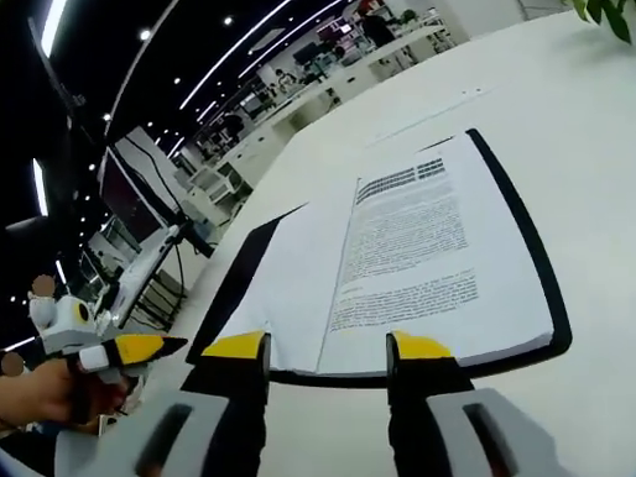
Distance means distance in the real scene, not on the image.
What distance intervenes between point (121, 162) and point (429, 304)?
0.60 meters

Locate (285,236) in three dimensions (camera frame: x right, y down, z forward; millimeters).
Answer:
(-55, -3, 439)

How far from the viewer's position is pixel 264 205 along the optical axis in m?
0.65

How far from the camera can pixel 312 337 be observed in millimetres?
235

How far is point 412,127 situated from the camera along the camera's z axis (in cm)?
43.0

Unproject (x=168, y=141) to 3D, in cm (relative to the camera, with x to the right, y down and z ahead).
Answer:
(-343.1, -217.3, 498.3)

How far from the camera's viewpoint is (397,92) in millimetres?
661

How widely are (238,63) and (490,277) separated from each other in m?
6.54

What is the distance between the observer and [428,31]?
1.65 meters

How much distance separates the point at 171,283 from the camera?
177.8 centimetres

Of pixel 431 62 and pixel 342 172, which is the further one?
pixel 431 62

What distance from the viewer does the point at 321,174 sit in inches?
21.62

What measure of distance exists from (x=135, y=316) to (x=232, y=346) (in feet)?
6.17

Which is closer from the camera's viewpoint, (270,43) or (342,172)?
(342,172)

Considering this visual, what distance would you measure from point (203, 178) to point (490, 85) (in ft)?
11.20

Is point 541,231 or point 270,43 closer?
point 541,231

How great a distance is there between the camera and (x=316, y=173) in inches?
22.69

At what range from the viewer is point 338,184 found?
0.45m

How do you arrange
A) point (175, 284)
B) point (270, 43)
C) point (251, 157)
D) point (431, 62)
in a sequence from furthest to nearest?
point (270, 43), point (251, 157), point (175, 284), point (431, 62)

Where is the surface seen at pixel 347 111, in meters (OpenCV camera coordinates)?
(0.102, -0.447, 0.844)

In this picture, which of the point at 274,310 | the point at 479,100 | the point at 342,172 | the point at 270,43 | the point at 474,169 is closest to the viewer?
the point at 474,169

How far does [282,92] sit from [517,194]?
5.57m

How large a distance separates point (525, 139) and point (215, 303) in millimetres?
536
